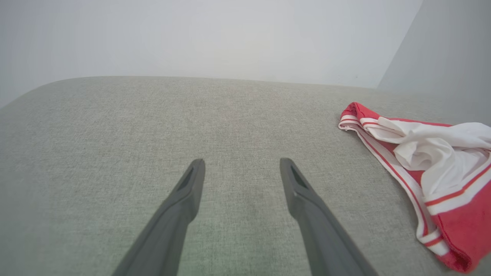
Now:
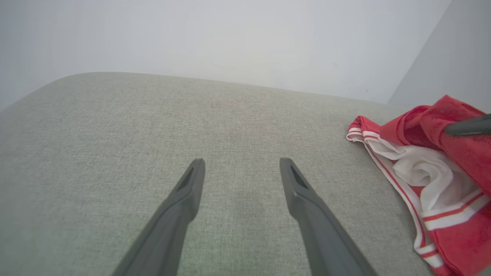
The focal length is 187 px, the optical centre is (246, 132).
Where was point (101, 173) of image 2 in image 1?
[77, 186]
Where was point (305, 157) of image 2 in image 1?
[297, 150]
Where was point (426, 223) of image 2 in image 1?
[429, 208]
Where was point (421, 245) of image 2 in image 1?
[423, 233]
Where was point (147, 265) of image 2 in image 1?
on the gripper
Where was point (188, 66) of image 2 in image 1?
[172, 65]
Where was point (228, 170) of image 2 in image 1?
[216, 171]
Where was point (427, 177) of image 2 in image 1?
[427, 160]
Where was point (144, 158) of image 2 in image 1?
[124, 166]
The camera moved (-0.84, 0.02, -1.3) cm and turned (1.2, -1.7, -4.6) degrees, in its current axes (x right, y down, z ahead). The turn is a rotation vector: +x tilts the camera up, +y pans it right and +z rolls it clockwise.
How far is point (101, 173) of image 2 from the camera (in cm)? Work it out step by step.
In image 1: (77, 186)
Lens distortion: too large to triangulate
Depth by eye ~ 17.9 cm
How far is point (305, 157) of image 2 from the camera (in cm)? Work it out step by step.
In image 1: (297, 150)
Lens distortion: small
Without the rotation = (297, 150) rotated by (-1.2, 1.7, 4.6) degrees = (301, 158)
Shift in x = 301 - 305 = -4 px, too small to triangulate
Depth by eye ~ 21.7 cm
